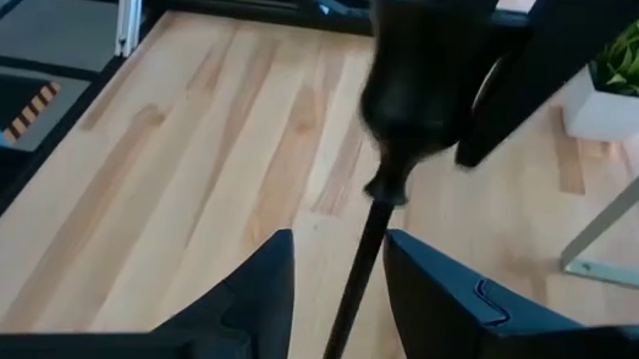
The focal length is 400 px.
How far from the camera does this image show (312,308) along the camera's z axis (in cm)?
32.2

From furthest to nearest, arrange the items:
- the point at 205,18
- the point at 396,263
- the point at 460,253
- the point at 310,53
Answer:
the point at 205,18 > the point at 310,53 > the point at 460,253 > the point at 396,263

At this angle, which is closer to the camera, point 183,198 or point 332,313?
point 332,313

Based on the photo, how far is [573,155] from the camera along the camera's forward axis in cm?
41.6

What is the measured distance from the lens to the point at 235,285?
2.85 inches

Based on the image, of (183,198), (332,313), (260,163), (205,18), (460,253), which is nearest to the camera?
(332,313)

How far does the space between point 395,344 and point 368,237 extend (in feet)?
0.772

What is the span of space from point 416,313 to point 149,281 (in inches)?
11.98

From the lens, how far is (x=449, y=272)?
0.258 ft

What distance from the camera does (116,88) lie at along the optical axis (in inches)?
18.75

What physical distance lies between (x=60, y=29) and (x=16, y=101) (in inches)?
5.51

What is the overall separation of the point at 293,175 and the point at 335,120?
88 mm

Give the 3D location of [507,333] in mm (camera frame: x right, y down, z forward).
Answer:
(27, 22, 57)

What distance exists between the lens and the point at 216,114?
0.451 m

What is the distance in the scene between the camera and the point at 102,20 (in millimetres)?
565

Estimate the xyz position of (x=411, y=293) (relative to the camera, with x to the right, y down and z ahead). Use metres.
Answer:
(0.020, 0.025, 0.086)

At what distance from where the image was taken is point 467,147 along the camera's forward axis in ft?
0.262

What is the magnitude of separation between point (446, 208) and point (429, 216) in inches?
0.78

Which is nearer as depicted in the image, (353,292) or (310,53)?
(353,292)

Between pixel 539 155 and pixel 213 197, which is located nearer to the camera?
pixel 213 197

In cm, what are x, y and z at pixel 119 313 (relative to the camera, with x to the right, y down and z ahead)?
(-16.3, 10.9, 31.7)

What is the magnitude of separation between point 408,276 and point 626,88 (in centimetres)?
38.3

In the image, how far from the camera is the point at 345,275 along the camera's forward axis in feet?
1.109
